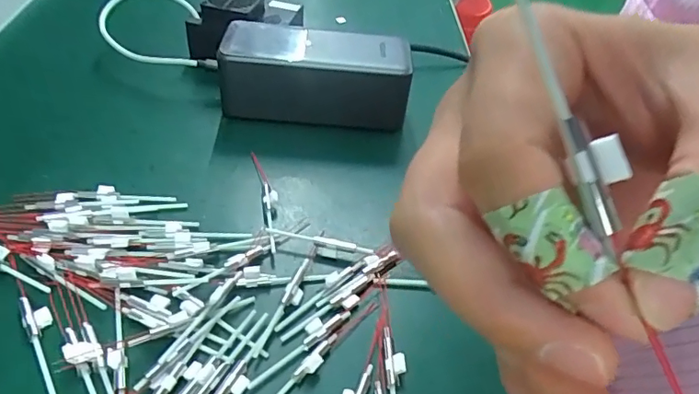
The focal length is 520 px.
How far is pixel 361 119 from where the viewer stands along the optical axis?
1.201 ft

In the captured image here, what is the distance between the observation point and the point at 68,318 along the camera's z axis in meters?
0.242

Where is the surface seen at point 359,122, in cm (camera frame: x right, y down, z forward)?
(0.7, -5.2, 36.8)

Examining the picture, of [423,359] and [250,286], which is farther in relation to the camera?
[250,286]

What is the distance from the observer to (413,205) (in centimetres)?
11.6

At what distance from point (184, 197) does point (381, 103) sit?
14.3 centimetres

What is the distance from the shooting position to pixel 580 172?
9.7 centimetres

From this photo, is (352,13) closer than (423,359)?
No

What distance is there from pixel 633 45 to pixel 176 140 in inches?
11.64

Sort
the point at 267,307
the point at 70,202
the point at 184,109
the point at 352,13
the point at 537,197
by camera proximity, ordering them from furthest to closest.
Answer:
the point at 352,13, the point at 184,109, the point at 70,202, the point at 267,307, the point at 537,197

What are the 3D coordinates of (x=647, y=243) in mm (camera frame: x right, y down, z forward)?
(52, 8, 91)

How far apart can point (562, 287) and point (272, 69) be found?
0.919 feet

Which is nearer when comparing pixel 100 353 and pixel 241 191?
pixel 100 353

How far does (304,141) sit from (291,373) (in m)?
0.173

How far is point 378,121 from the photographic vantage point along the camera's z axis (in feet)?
1.201

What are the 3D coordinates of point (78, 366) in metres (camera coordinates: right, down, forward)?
(-0.117, 0.073, 0.224)

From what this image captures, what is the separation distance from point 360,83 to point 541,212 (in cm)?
26.4

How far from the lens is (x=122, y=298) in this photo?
25.2 cm

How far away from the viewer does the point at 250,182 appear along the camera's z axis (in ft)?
1.072

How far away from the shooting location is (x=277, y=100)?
0.358 metres

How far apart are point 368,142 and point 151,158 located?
14.5cm

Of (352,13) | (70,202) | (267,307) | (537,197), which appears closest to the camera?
(537,197)

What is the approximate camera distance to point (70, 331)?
0.779 ft
